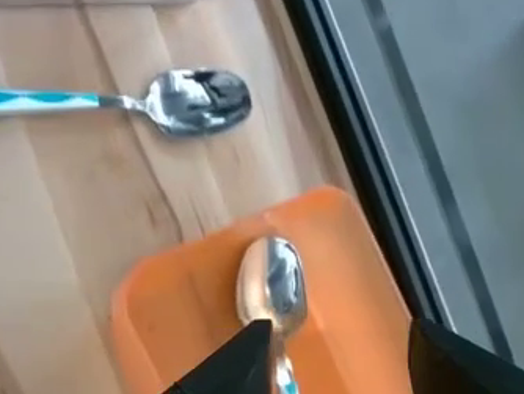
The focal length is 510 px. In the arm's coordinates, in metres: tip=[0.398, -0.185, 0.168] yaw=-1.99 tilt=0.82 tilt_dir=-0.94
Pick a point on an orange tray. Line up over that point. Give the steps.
Orange tray: pixel (182, 339)
Where the gripper would land: (161, 392)
Offset right in the picture ≈ 0.008 m
Offset up in the picture ≈ 0.027 m
Picture right, in the arm's axes = (cos(yaw), sin(yaw)) = (cos(-1.99), sin(-1.99)) = (-0.407, -0.913)
Picture up, in the arm's axes = (-sin(yaw), cos(yaw)) = (0.913, -0.407)
Move = offset right × picture right + offset up × picture up = 0.008 × (-0.407, -0.913) + 0.027 × (0.913, -0.407) = (0.021, -0.018) m
Target = tip + move = (0.398, -0.185) + (0.021, -0.018) = (0.419, -0.203) m
Length of the move = √(0.021² + (-0.018)²) = 0.028 m
Lined up already (within 0.02 m)? 0.028 ≥ 0.02, so no
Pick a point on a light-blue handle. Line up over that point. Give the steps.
Light-blue handle: pixel (273, 278)
Where the gripper would land: (161, 392)
Offset right in the picture ≈ 0.047 m
Offset up in the picture ≈ 0.059 m
Picture right, in the arm's axes = (cos(yaw), sin(yaw)) = (cos(-1.99), sin(-1.99)) = (-0.407, -0.913)
Picture up, in the arm's axes = (-sin(yaw), cos(yaw)) = (0.913, -0.407)
Move = offset right × picture right + offset up × picture up = 0.047 × (-0.407, -0.913) + 0.059 × (0.913, -0.407) = (0.035, -0.067) m
Target = tip + move = (0.398, -0.185) + (0.035, -0.067) = (0.433, -0.252) m
Length of the move = √(0.035² + (-0.067)²) = 0.076 m
Lined up already (within 0.02 m)? 0.076 ≥ 0.02, so no
